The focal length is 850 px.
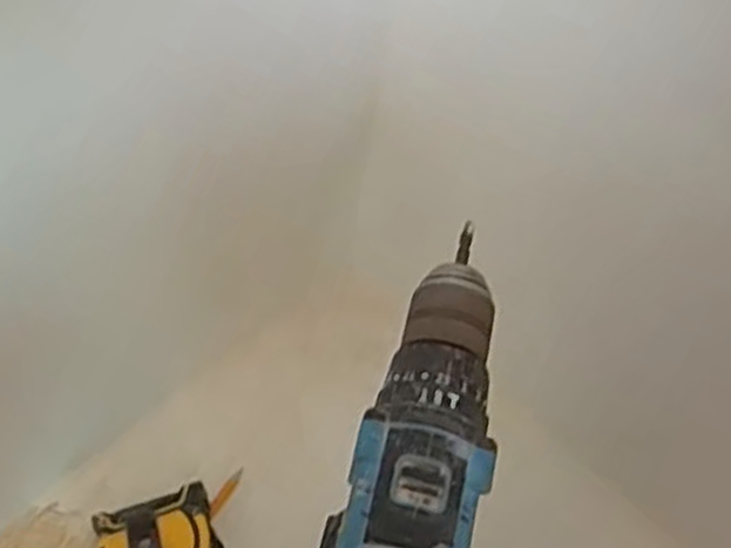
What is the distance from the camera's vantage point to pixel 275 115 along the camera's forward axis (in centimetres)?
54.1

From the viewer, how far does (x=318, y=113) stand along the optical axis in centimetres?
56.2

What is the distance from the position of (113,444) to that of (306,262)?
0.642 ft

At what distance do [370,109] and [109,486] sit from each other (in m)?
0.323

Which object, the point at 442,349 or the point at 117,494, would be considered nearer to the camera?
the point at 442,349

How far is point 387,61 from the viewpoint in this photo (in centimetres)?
55.5

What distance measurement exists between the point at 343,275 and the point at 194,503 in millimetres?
213

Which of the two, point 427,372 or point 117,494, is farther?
point 117,494

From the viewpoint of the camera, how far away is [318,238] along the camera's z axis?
2.086 feet

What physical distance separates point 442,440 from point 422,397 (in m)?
0.023

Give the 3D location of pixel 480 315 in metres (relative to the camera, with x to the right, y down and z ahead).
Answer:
(0.054, 0.020, 0.411)

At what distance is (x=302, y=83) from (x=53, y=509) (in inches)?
13.49

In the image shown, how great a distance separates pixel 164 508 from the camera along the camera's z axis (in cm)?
56.0

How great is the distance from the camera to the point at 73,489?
593 millimetres

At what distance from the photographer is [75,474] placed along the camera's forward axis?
59.3 cm

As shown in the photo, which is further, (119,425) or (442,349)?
(119,425)

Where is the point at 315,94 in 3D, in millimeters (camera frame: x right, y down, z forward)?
(-33, -116, 550)

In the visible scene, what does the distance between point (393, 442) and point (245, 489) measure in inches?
10.97

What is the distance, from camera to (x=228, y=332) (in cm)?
63.3

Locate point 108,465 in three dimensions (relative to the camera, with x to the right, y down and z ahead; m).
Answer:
(-0.186, 0.138, 0.602)

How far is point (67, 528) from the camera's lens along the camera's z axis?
583mm
